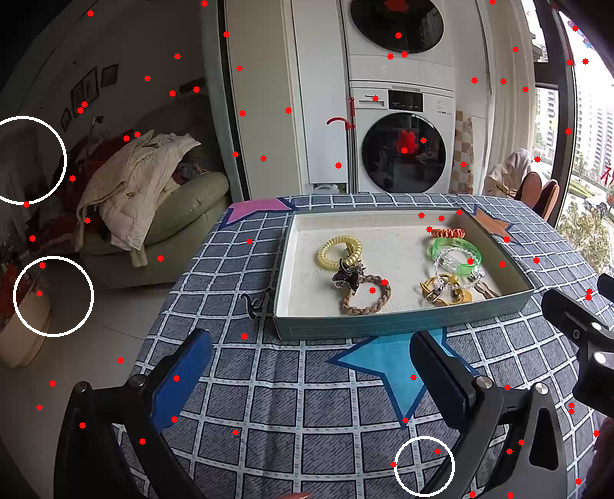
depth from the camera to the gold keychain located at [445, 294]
Roughly 238 mm.
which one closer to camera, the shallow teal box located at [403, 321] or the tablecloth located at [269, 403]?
The tablecloth.
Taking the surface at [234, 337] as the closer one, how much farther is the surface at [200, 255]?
Roughly 130 mm.
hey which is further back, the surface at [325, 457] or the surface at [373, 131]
The surface at [373, 131].
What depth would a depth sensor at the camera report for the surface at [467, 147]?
Roughly 1082 mm.
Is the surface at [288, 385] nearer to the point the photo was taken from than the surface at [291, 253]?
Yep.
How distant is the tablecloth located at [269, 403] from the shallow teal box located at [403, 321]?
Roughly 135 mm.
